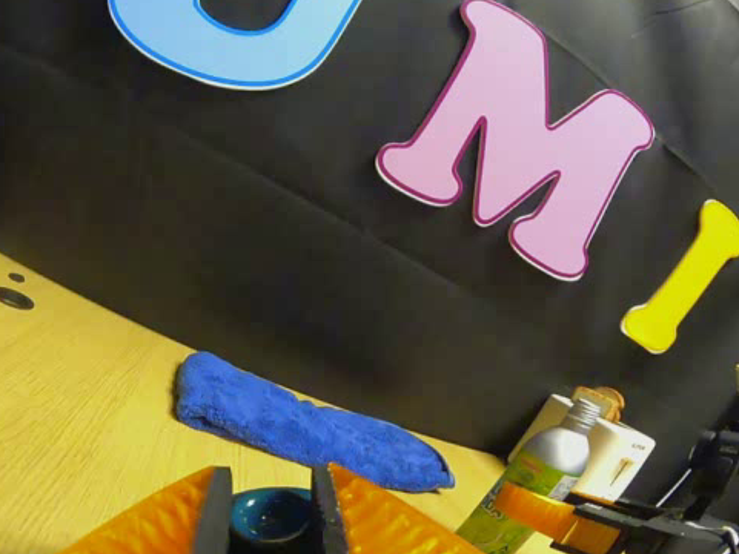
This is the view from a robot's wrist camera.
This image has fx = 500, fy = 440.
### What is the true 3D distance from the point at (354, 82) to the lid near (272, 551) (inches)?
23.1 in.

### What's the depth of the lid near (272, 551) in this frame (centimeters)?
10.3 cm.

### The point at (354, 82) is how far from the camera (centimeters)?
57.5 cm.

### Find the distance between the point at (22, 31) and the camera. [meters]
0.447 m.

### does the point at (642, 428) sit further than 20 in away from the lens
Yes.

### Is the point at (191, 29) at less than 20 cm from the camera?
No.

